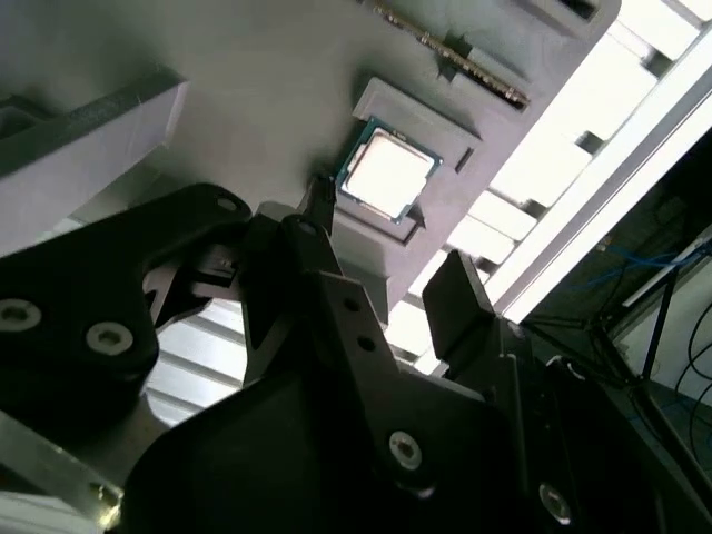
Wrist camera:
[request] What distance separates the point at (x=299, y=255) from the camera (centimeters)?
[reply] 10.5
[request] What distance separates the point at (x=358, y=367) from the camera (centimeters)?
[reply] 7.6
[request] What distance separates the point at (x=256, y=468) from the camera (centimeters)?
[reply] 6.0
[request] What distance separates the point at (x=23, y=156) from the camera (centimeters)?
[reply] 10.6
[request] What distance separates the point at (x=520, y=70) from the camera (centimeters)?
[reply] 18.5
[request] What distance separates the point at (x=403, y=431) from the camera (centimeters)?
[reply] 6.9
